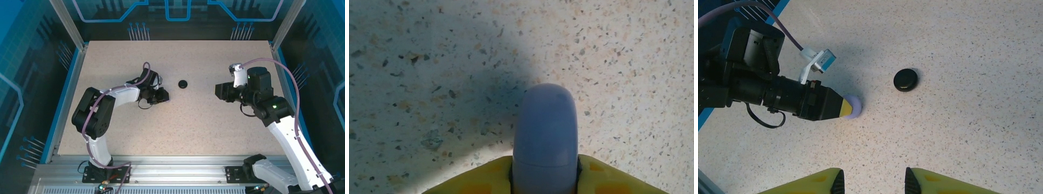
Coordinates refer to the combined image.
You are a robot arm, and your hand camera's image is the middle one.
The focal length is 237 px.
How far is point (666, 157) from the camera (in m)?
0.19
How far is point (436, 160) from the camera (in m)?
0.10
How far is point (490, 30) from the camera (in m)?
0.10
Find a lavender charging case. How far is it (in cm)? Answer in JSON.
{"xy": [545, 144], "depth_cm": 6.6}
